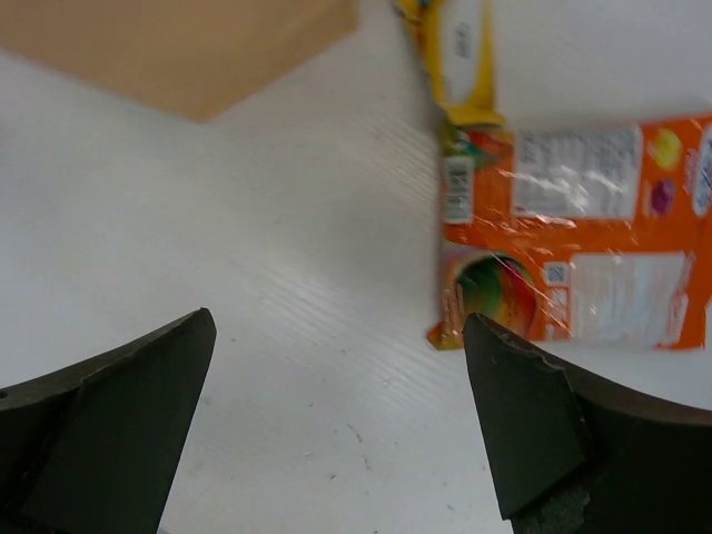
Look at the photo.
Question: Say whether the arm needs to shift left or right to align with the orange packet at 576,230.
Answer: Right, judging by the image.

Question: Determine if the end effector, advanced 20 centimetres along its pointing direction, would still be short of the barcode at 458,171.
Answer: nope

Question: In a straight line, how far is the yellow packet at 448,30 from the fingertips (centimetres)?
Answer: About 15.3 centimetres straight-line.

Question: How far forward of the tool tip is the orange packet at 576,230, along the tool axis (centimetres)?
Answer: 7.9 centimetres or so.

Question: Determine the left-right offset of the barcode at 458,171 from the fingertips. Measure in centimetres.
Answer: 6.1 centimetres right, roughly.

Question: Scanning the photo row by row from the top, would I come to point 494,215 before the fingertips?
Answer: Yep.

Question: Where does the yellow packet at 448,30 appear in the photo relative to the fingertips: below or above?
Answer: In the photo, the yellow packet at 448,30 is above the fingertips.

